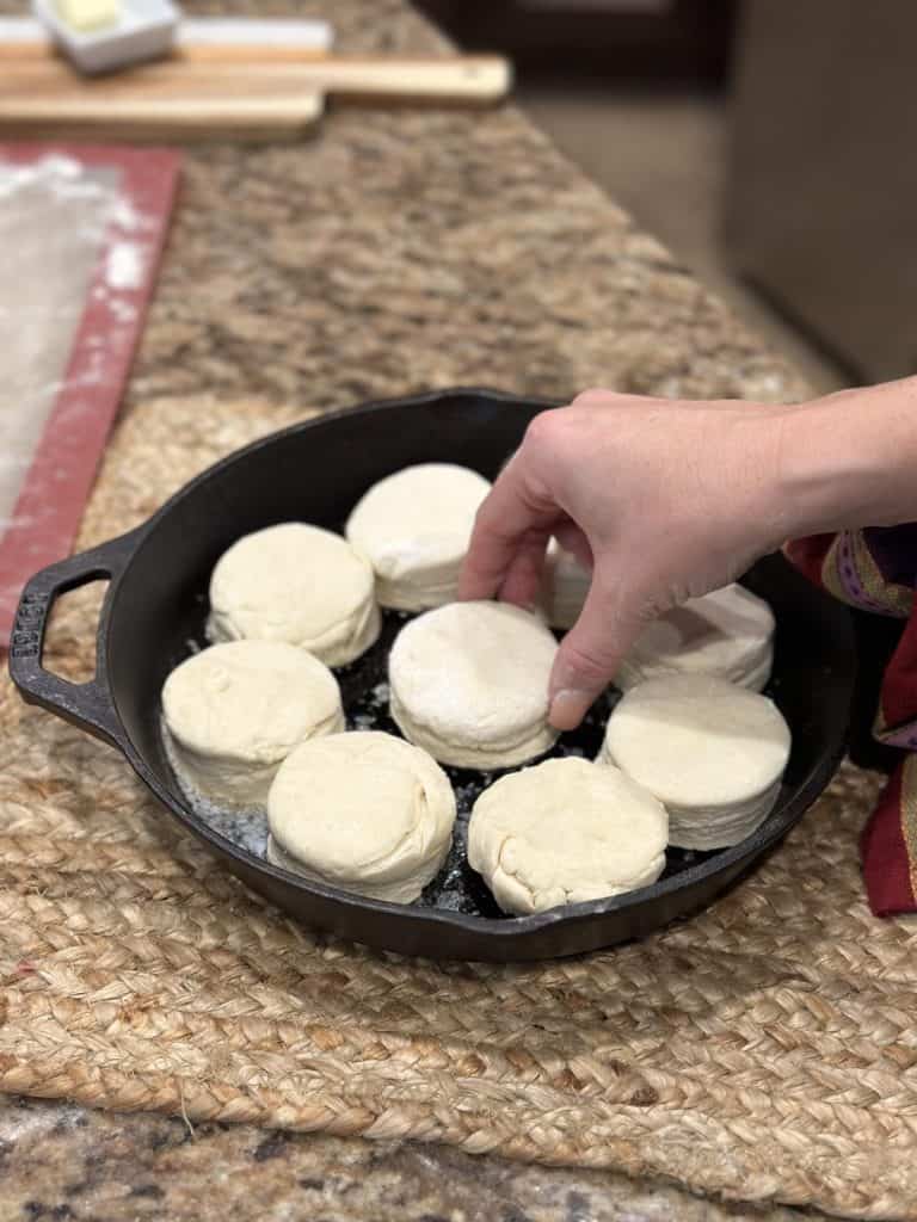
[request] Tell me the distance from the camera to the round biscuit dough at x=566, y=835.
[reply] 26.0 in
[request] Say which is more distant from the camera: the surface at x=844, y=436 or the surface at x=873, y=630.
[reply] the surface at x=873, y=630
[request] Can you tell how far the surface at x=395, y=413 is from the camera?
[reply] 31.6 in
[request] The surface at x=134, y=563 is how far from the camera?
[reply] 28.7 in
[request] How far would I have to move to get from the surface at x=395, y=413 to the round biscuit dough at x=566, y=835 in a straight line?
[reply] 8.5 in
